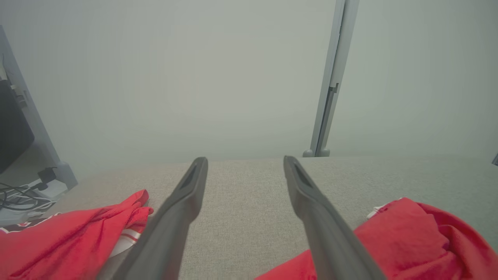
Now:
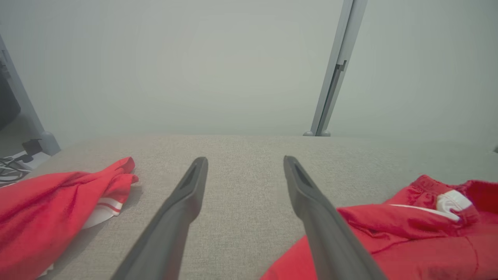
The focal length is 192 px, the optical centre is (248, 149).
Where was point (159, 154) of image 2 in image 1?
[169, 184]
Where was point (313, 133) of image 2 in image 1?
[313, 153]
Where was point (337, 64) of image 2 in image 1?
[330, 87]
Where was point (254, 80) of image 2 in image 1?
[253, 106]
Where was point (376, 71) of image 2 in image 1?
[368, 91]
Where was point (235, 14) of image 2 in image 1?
[233, 50]
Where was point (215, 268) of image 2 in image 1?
out of view
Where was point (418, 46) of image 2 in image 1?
[406, 65]
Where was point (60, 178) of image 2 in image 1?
[89, 215]
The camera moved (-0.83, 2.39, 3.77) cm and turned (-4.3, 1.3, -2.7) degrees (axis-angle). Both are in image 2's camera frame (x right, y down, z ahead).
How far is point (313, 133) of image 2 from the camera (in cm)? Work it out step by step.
Match in image 1: (313, 153)
Lens distortion: small
With the camera's turn undone = (313, 153) rotated by (4.3, -1.3, 2.7) degrees = (308, 142)
Parallax in y = 142 − 133 = 9 px, too small to triangulate
Depth by eye ≈ 77.3 cm
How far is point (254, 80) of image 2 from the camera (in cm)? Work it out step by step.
Match in image 1: (253, 106)
Lens distortion: small
With the camera's turn undone = (253, 106) rotated by (4.3, -1.3, 2.7) degrees = (251, 91)
Parallax in y = 91 − 80 = 11 px
Pixels from centre = 91 − 149 = -58 px
Depth = (focal length × move down − pixels from centre × move ahead) ÷ parallax = (192 × 2.39 − (-58) × 3.77) ÷ 11 = (458.88 − (-218.66)) ÷ 11 = 677.54 ÷ 11 = 61.6 cm
